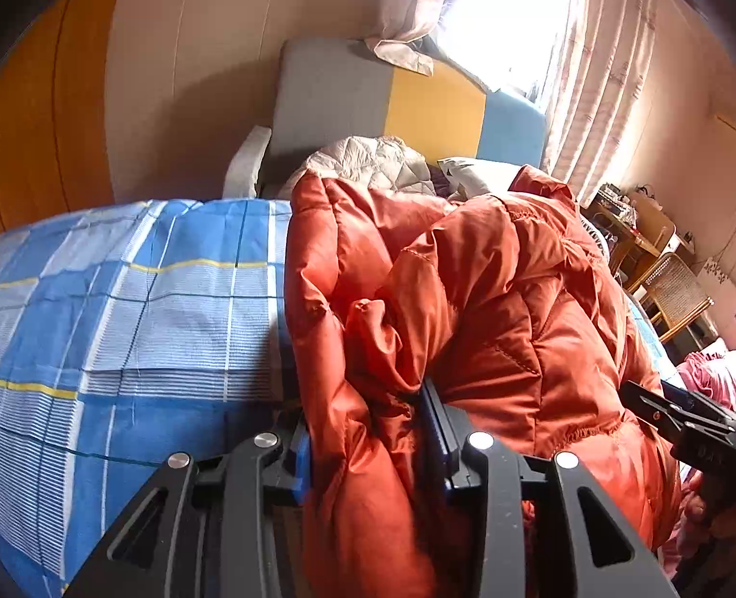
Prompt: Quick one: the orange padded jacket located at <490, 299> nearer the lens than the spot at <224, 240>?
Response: yes

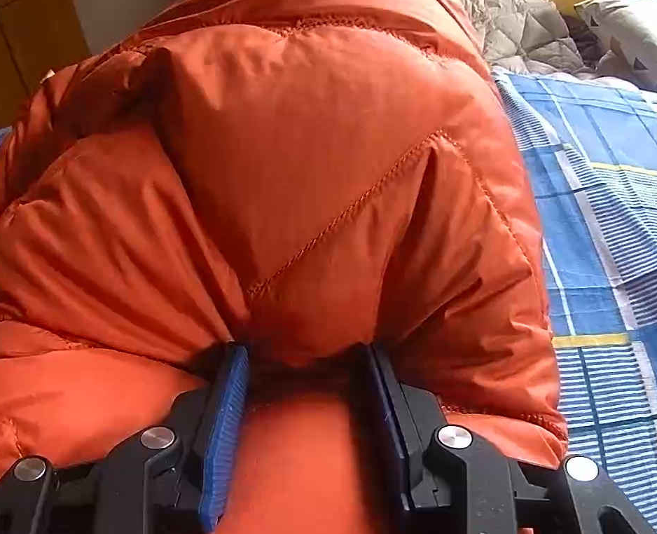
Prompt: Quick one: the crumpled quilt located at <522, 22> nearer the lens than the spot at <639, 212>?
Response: no

